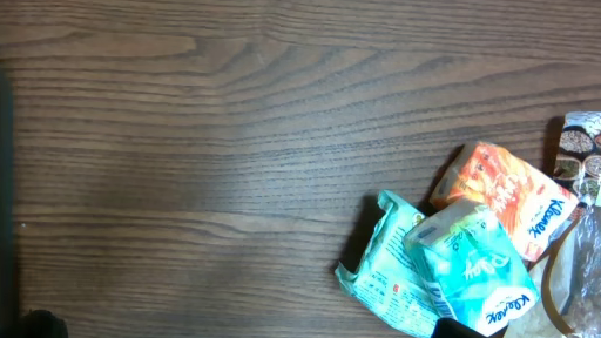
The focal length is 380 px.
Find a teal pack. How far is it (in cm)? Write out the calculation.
Position in the image: (458, 244)
Edges: (438, 213), (503, 327)
Size in the image = √((503 − 438)² + (327 − 213)²) = 131 px
Physical size ≈ 7.9 cm
Distance from the camera = focal length × physical size ÷ size in the image = 380 × 7.9 ÷ 131 = 22.9 cm
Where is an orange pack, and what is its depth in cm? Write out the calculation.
Position in the image: (492, 178)
Edges: (451, 166), (553, 230)
Size in the image = √((553 − 451)² + (230 − 166)²) = 120 px
Physical size ≈ 7.8 cm
Distance from the camera = focal length × physical size ÷ size in the image = 380 × 7.8 ÷ 120 = 24.7 cm
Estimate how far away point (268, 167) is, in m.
0.270
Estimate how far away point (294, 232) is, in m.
0.271
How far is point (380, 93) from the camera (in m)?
0.273
